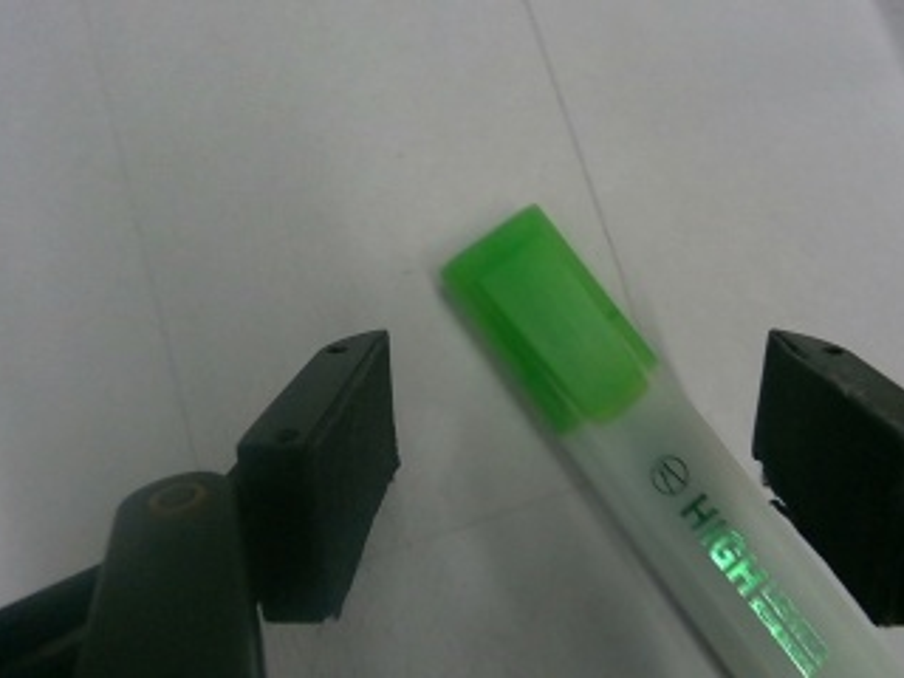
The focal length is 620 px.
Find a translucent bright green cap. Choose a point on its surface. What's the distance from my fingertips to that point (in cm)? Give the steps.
Where the fingertips would meet: at (570, 374), depth ≈ 11.2 cm
Translucent bright green cap: at (557, 331), depth ≈ 11.4 cm
Ahead = object depth − fingertip depth = 11.4 − 11.2 = 0.2 cm
Right of the fingertips ≈ -0.2 cm
Down from the fingertips ≈ -0.8 cm
Distance = √(ahead² + right² + down²) = √(0.2² + (-0.2)² + (-0.8)²) = 0.8 cm
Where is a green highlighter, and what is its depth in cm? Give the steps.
Position in the image: (783, 628)
Edge pixels: (615, 515), (714, 436)
Apparent size = √((714 − 615)² + (515 − 436)²) = 127 px
True size ≈ 2.4 cm
Distance from the camera = focal length × true size / apparent size = 620 × 2.4 / 127 = 11.7 cm
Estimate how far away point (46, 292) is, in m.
0.12
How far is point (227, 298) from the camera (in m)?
0.12
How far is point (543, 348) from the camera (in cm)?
11.3
